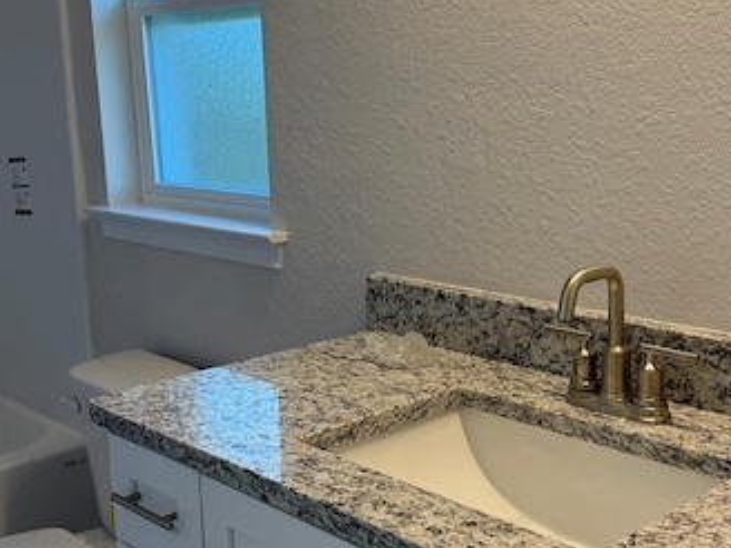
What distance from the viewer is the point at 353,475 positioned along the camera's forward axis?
3.72ft

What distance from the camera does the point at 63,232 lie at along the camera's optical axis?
2.63 m

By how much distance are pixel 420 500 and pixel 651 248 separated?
0.51m

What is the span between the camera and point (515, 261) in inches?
59.9

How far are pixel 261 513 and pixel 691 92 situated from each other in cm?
74

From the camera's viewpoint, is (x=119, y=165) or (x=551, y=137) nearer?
(x=551, y=137)

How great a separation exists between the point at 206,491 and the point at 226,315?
0.91 m

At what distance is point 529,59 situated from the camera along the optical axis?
4.75 ft

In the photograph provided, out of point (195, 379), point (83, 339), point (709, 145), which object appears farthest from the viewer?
point (83, 339)

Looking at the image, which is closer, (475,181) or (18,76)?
(475,181)

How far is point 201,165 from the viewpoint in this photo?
2.32 meters

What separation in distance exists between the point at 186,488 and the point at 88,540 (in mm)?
1014

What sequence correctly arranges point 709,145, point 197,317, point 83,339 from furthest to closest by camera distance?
1. point 83,339
2. point 197,317
3. point 709,145

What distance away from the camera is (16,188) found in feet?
9.21

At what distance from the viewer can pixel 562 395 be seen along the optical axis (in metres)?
1.38

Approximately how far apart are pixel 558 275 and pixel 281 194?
64cm

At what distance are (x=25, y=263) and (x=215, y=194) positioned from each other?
86cm

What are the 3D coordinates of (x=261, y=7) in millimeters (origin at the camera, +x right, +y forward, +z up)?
(-188, 1875, 485)

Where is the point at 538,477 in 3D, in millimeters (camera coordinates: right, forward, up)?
(231, 1349, -273)

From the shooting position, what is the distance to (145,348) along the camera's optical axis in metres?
2.41

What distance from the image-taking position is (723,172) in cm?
127

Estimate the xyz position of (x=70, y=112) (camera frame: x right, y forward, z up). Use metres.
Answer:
(-0.72, 2.50, 0.39)

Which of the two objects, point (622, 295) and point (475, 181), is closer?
point (622, 295)
